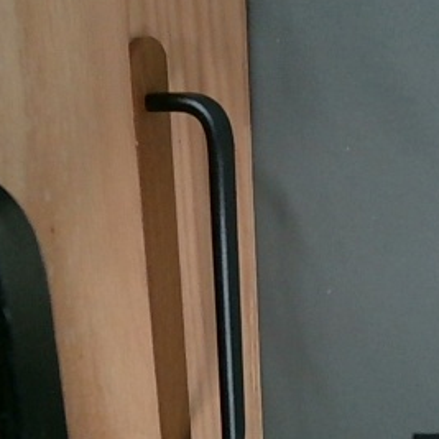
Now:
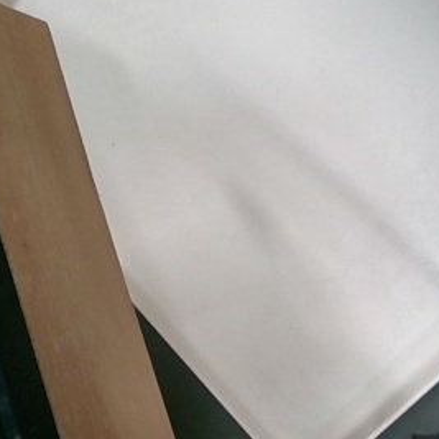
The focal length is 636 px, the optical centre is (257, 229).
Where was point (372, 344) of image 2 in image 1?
out of view
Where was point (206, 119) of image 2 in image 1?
out of view
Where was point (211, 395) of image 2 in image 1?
out of view
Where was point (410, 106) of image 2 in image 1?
out of view
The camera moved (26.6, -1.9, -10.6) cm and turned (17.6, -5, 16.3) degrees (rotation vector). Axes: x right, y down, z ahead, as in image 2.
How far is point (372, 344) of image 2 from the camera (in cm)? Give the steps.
In image 1: out of view, so can't triangulate
Depth by eye ~ 36.4 cm
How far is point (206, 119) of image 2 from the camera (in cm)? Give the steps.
In image 1: out of view, so can't triangulate
Depth by eye ~ 39.2 cm
